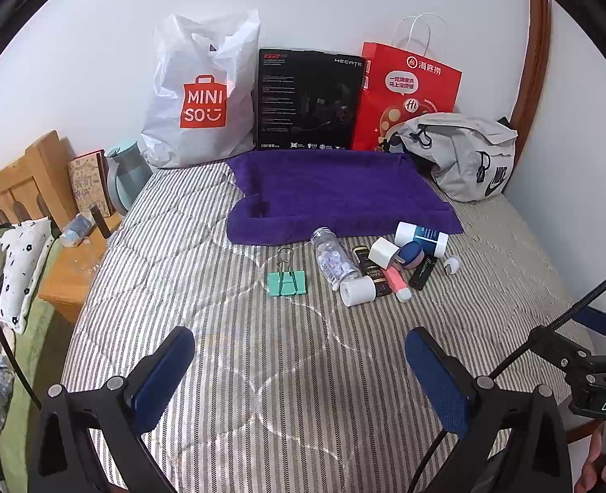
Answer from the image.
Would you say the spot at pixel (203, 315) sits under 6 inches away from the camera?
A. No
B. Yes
A.
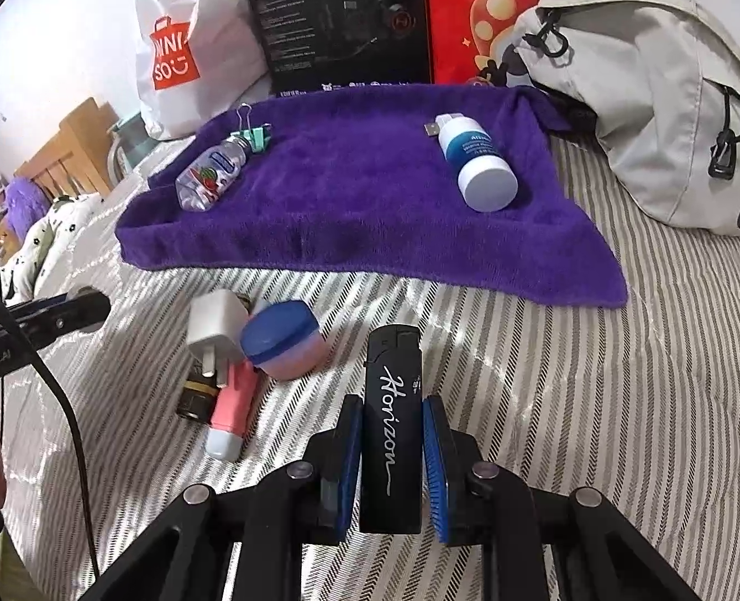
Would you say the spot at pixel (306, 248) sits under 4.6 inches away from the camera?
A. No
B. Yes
A.
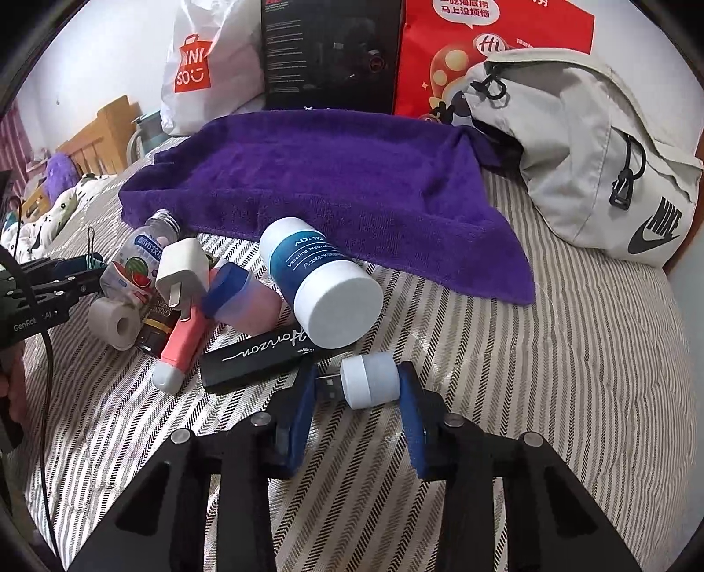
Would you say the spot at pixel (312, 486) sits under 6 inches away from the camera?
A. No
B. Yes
B.
